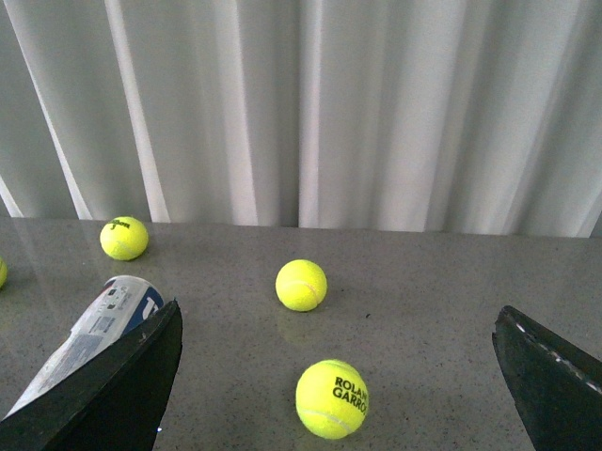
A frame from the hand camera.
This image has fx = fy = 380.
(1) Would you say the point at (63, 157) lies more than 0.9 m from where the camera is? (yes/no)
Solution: no
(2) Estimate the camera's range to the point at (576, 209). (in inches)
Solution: Approximately 26.4 in.
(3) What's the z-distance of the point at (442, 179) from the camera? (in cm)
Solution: Depth: 67.2 cm.
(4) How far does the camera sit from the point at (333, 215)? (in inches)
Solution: Close to 27.6 in.
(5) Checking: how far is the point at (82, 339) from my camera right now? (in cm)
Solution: It's about 33.6 cm away.
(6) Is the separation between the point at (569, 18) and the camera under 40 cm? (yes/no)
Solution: no
